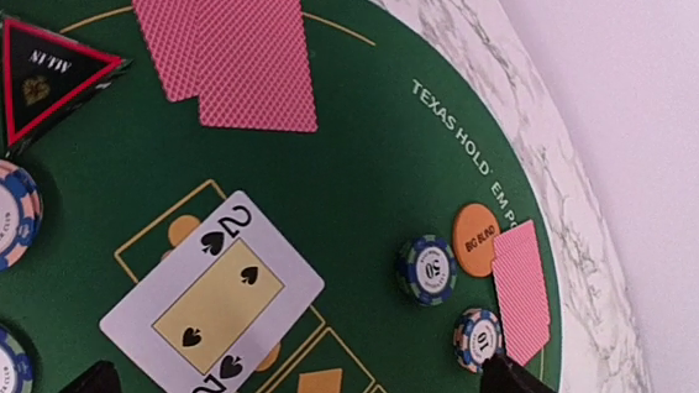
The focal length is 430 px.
Operator: Which of right or left would make the claim 'the red-edged triangle isn't on the gripper's ___' the truth, judging by the camera view?
[A] right
[B] left
Robot: A
Operator: If an object at the centre and the red-edged triangle were listed from left to right, would the red-edged triangle be listed before or after the centre object?
[A] after
[B] before
Robot: B
